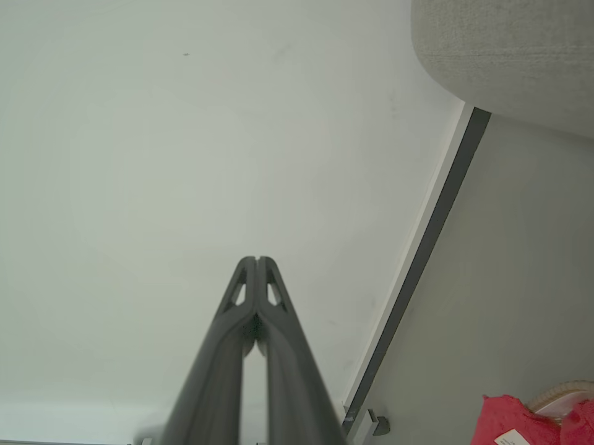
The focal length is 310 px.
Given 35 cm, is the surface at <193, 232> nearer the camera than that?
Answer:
No
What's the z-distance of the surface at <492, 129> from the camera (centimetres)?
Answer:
64.2 cm
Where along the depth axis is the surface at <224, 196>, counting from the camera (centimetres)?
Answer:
62.7 cm
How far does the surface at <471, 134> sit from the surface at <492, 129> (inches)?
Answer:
1.5 in
